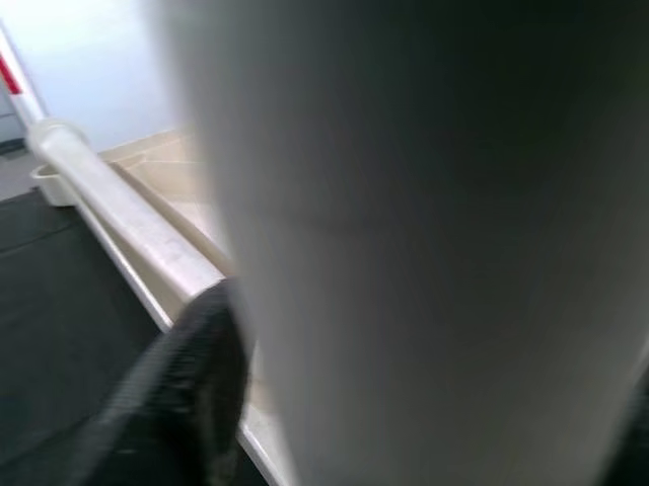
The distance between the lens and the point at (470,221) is 5.7 cm.
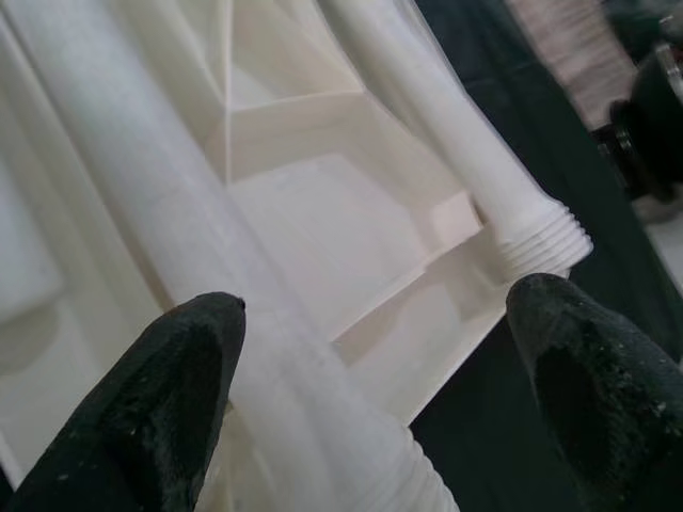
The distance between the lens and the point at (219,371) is 8.7 cm.
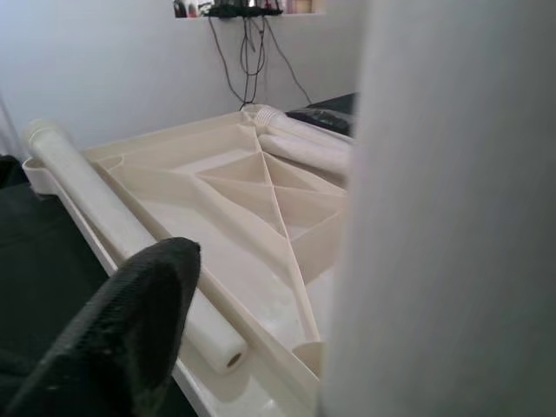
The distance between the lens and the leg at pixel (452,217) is 7.2 cm.
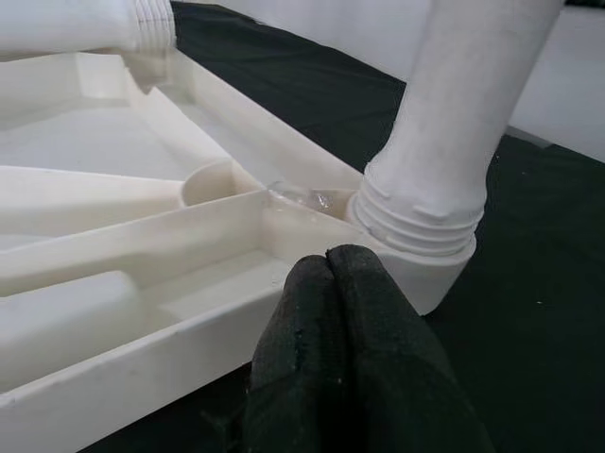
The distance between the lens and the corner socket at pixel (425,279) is 16.7 cm.
